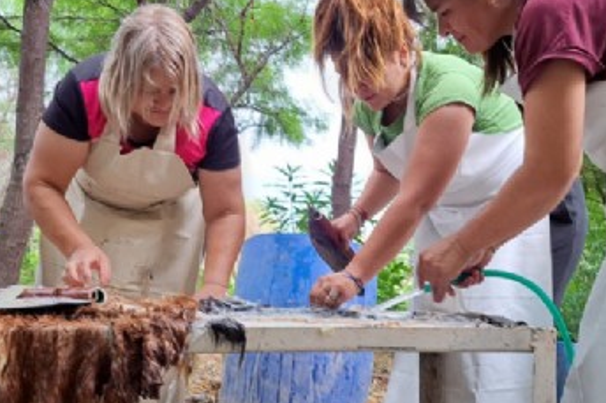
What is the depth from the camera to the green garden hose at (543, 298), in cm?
223.8
